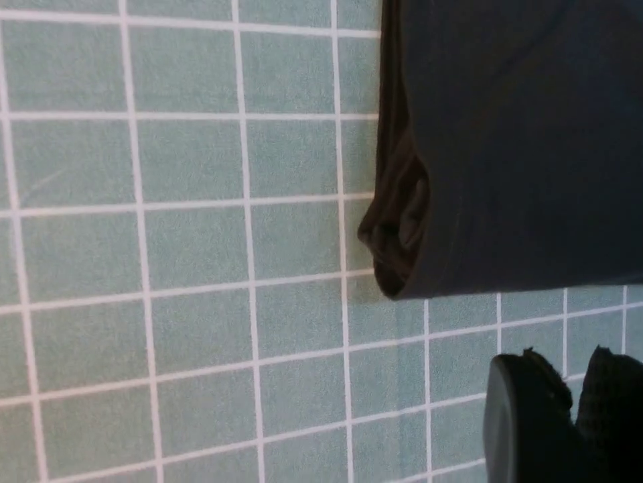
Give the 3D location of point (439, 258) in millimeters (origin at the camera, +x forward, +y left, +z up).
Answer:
(303, -59, -9)

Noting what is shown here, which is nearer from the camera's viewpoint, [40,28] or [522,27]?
[40,28]

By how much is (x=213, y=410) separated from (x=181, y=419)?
15mm

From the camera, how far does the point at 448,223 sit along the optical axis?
1.000ft

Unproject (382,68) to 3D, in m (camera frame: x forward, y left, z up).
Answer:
(0.304, -0.031, 0.086)

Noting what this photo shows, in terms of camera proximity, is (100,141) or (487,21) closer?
(100,141)

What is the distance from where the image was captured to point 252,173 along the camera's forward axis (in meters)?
0.286

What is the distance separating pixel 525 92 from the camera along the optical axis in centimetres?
33.3

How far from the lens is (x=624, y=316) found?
1.222ft

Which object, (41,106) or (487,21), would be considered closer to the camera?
(41,106)

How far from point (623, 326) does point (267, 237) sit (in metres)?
0.235

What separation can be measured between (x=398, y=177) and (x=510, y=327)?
0.112m

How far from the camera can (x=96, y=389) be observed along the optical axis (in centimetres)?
26.7

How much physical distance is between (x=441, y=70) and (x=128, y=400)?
0.733 feet

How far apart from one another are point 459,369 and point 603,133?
0.154 m

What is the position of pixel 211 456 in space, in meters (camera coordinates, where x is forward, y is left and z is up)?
(0.287, 0.052, -0.102)

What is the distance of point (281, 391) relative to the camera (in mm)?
297

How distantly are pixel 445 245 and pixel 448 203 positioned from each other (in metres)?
0.022

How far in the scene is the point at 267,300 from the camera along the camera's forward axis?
29.2 cm

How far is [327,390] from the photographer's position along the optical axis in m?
0.306

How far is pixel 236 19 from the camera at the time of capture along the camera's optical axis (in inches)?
10.98
